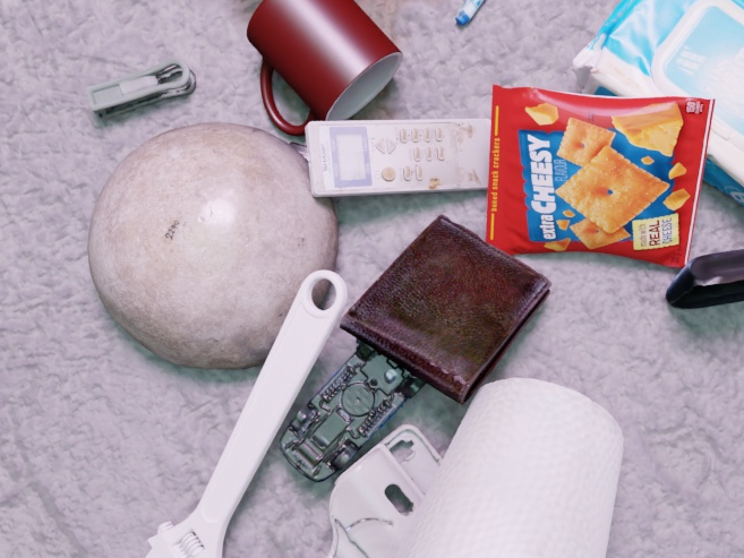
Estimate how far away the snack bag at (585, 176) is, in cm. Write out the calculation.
Edge pixels: (487, 180), (702, 178)
Real span across the view ≈ 14.7 cm
Span in pixels = sqrt((702 - 487)^2 + (180 - 178)^2) = 215 px
Focal length ≈ 1040 px
Distance from the camera = focal length * real span / span in pixels = 1040 * 14.7 / 215 = 71.1 cm
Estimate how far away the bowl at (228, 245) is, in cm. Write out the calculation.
Edge pixels: (88, 245), (338, 245)
Real span across the view ≈ 17.0 cm
Span in pixels = 338 - 88 = 250 px
Distance from the camera = focal length * real span / span in pixels = 1040 * 17.0 / 250 = 70.7 cm
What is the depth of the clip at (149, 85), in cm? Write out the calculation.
Edge pixels: (90, 101), (194, 75)
Real span across the view ≈ 7.7 cm
Span in pixels = sqrt((194 - 90)^2 + (101 - 75)^2) = 107 px
Distance from the camera = focal length * real span / span in pixels = 1040 * 7.7 / 107 = 74.8 cm
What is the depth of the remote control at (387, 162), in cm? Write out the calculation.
Edge pixels: (306, 158), (488, 156)
Real span across the view ≈ 12.7 cm
Span in pixels = sqrt((488 - 306)^2 + (158 - 156)^2) = 182 px
Distance from the camera = focal length * real span / span in pixels = 1040 * 12.7 / 182 = 72.6 cm
